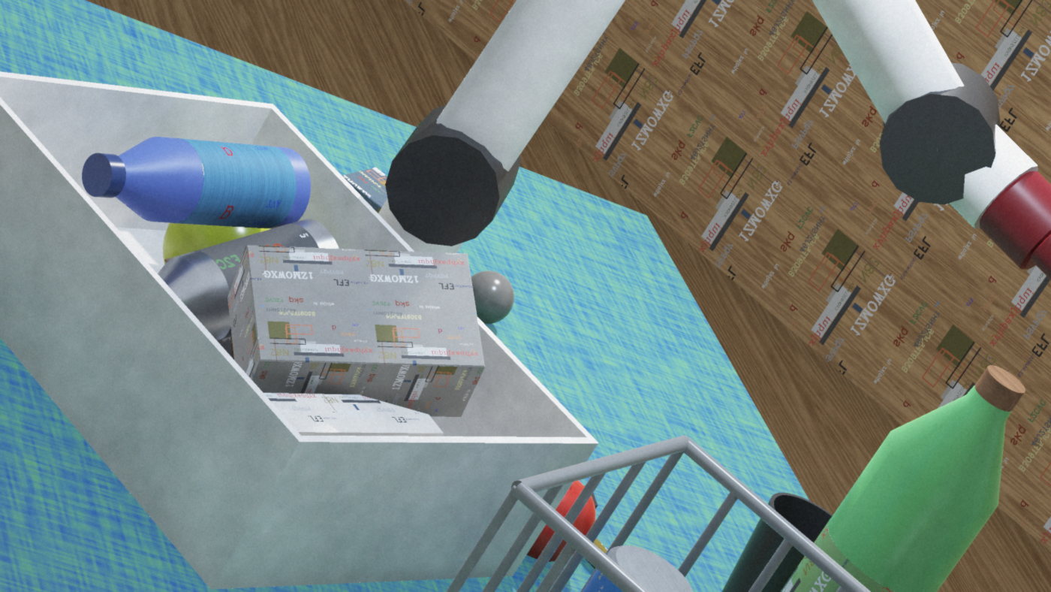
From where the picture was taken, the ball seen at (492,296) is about 9 ft away.
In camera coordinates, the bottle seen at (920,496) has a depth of 7 ft.
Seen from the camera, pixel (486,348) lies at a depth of 8 ft.
